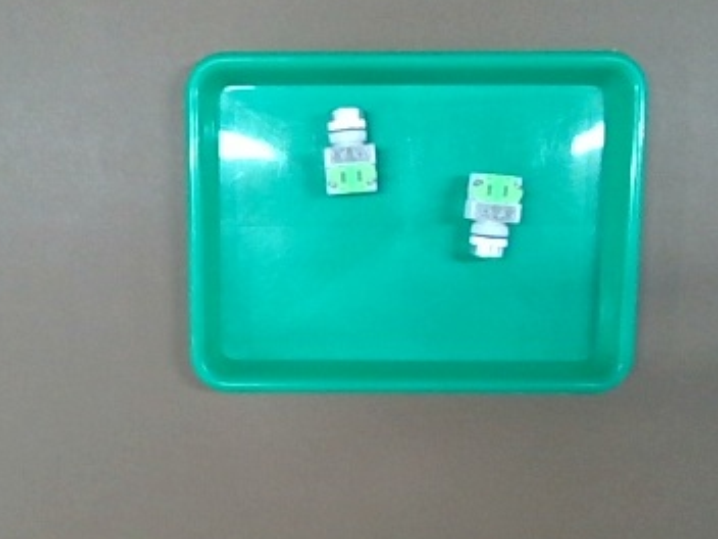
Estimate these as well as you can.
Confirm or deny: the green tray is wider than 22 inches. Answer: no
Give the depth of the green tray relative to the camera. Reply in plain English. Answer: From the lens, the green tray is about 24.4 inches away.
